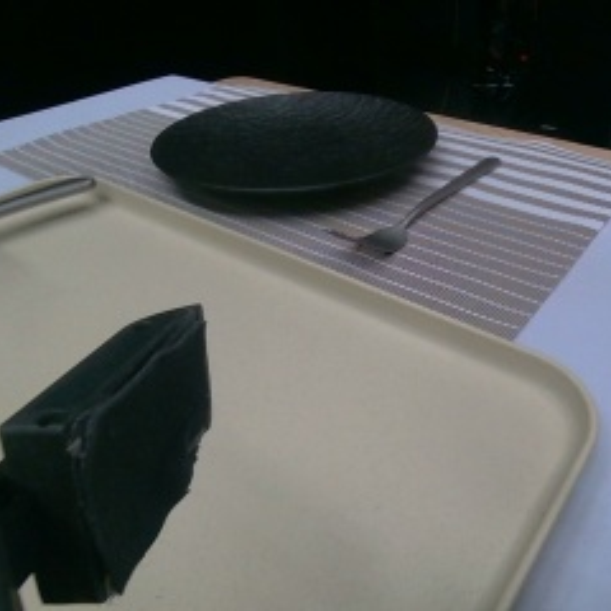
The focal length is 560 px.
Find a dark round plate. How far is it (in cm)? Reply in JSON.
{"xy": [296, 138], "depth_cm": 44.1}
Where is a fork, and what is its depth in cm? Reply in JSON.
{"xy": [385, 240], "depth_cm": 32.4}
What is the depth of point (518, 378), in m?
0.225
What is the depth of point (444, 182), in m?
0.391
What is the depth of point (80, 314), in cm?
26.7
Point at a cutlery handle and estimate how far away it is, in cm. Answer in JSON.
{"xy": [19, 202], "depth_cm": 35.6}
